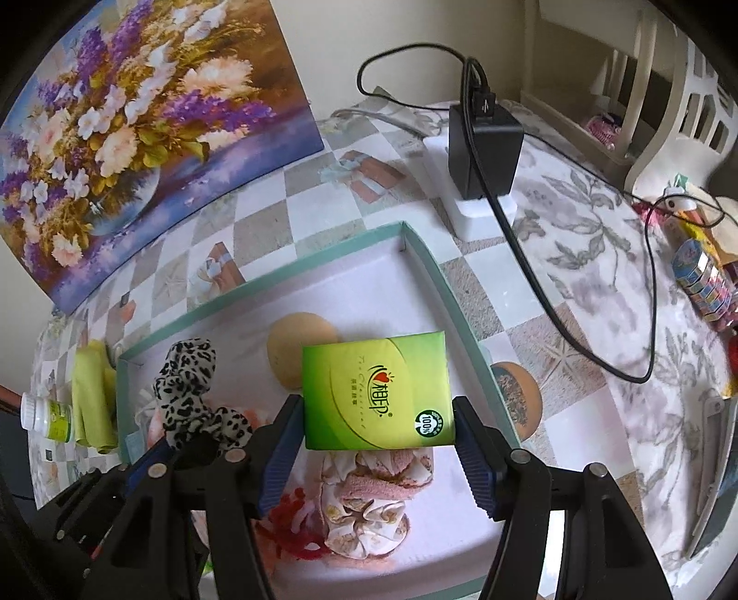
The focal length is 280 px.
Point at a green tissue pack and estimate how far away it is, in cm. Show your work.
Pixel: (372, 394)
Edge pixels: (370, 340), (381, 448)
Size in the image = √((381 - 370)² + (448 - 340)²) = 109 px
True size ≈ 4.4 cm
Depth = focal length · true size / size in the image = 280 · 4.4 / 109 = 11.3 cm
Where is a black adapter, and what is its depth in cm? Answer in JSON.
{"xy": [498, 132], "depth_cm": 12.9}
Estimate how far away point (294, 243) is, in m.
0.231
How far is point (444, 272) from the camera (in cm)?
20.2
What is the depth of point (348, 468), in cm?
13.3
